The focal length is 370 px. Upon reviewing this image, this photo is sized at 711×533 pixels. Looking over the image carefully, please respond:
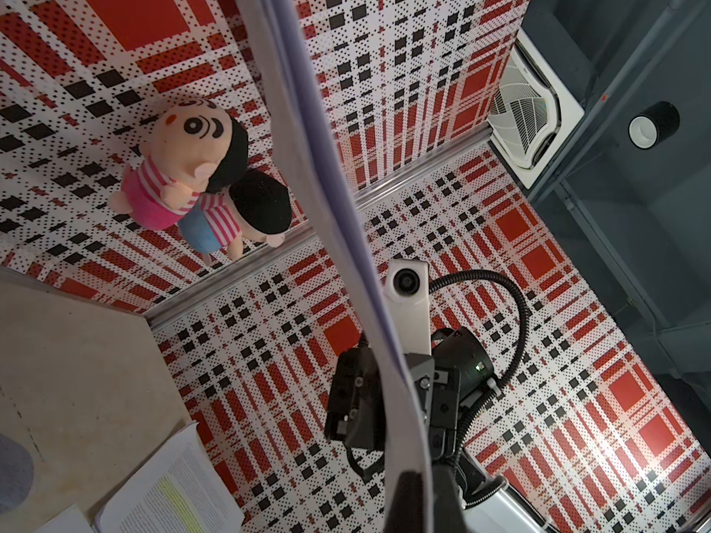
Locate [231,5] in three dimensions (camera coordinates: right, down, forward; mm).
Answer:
(-134, -277, 468)

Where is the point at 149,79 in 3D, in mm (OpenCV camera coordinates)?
(-240, -210, 510)

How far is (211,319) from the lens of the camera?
964 mm

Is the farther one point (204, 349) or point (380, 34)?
point (204, 349)

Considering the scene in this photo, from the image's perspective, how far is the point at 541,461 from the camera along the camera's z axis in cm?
77.7

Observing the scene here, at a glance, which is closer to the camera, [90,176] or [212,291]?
[90,176]

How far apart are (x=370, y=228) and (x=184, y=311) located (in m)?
0.478

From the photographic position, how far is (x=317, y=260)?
0.977m

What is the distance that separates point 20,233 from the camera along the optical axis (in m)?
0.637

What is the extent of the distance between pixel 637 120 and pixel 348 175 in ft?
5.570

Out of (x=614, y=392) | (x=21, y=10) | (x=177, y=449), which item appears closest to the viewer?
(x=21, y=10)

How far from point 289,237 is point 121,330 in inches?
14.60

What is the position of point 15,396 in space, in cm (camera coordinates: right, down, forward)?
(-38.5, 14.3, 51.1)

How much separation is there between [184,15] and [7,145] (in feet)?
0.839

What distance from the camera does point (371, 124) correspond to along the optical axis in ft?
2.492

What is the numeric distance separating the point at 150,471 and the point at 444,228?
0.742m

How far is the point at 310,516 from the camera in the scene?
2.686 feet

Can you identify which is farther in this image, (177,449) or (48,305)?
(177,449)

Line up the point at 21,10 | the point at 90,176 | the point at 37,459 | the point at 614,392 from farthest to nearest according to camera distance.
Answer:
1. the point at 614,392
2. the point at 90,176
3. the point at 37,459
4. the point at 21,10

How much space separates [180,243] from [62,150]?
0.937ft

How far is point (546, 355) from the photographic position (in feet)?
2.747

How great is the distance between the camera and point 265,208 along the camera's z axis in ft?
2.221

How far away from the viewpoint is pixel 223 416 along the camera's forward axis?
899 millimetres
